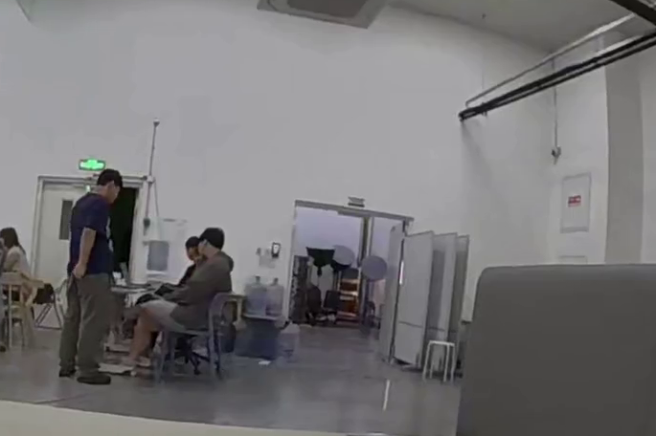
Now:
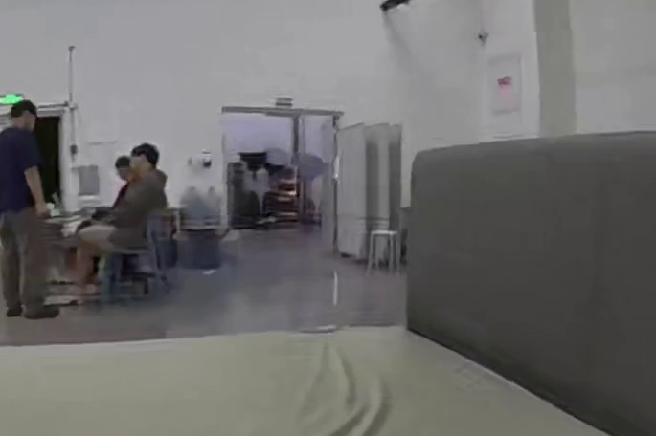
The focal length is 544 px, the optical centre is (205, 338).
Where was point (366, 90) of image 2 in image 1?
[438, 199]
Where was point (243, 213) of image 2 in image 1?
[304, 308]
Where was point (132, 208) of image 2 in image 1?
[196, 289]
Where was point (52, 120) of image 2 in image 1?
[130, 192]
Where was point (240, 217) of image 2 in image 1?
[301, 312]
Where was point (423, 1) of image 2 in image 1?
[501, 113]
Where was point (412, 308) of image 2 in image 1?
[462, 423]
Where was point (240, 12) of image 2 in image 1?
[323, 109]
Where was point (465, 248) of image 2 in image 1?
[522, 368]
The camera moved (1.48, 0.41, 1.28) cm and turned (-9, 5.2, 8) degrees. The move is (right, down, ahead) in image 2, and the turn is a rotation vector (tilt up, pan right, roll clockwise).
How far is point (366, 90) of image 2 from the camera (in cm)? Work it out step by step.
Match in image 1: (438, 199)
Lens distortion: too large to triangulate
Depth: about 705.5 cm
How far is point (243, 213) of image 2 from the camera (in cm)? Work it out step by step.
Match in image 1: (304, 308)
Lens distortion: small
Without the rotation = (304, 308) rotated by (9, -5.2, -8) degrees = (244, 212)
Disparity in x = 244 - 243 = 1 px, too small to triangulate
Depth: about 780.9 cm
